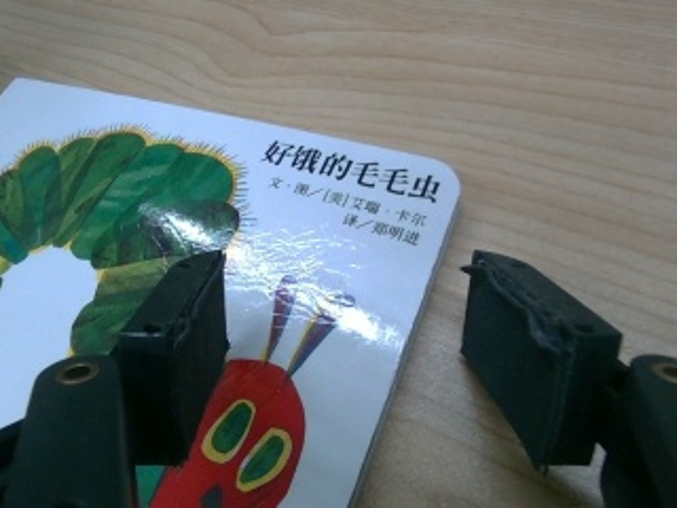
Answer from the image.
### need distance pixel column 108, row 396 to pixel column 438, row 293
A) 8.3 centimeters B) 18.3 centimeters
A

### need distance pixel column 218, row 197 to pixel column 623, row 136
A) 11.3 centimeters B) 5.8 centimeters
A

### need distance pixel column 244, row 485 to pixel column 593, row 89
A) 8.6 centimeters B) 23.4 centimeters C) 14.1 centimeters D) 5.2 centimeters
C

